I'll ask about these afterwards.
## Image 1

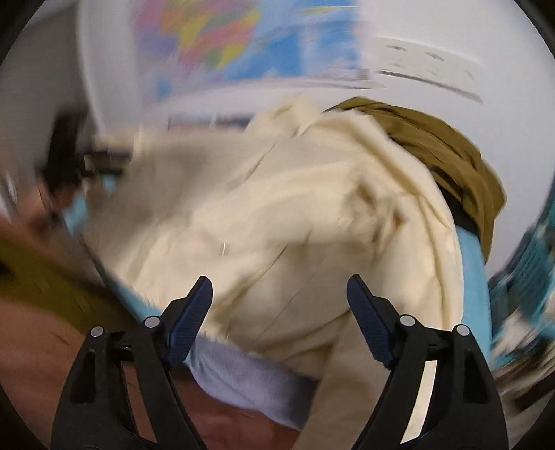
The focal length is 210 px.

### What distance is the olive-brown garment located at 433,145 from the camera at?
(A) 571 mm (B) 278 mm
B

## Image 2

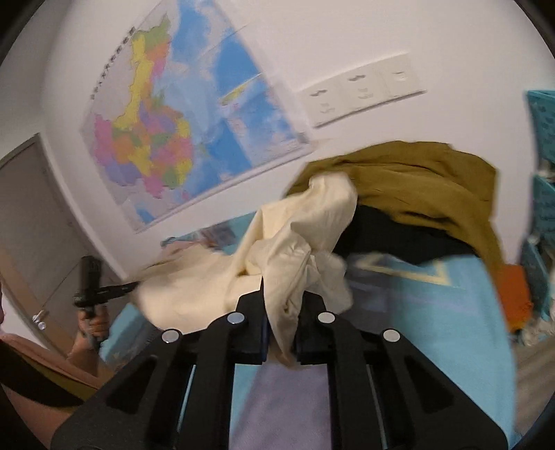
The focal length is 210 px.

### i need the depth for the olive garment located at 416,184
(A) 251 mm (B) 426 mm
A

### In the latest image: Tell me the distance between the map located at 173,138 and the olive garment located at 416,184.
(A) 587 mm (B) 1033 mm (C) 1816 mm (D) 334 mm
A

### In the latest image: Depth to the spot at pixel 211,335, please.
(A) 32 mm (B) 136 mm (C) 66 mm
C

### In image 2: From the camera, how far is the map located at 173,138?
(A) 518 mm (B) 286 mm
A

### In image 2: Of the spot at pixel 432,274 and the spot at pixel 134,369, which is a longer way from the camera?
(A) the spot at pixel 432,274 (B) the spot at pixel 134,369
A

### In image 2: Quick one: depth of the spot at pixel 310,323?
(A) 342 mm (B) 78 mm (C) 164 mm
B

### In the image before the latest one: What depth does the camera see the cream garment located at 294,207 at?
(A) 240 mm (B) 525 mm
A

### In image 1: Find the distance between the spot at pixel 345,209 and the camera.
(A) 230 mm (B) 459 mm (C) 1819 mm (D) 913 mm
A

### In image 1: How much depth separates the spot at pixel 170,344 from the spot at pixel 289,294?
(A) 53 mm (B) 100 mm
B

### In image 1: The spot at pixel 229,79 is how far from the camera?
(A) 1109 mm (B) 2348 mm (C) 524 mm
C

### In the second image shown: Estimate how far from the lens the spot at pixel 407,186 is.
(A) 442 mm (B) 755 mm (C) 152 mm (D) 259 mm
D

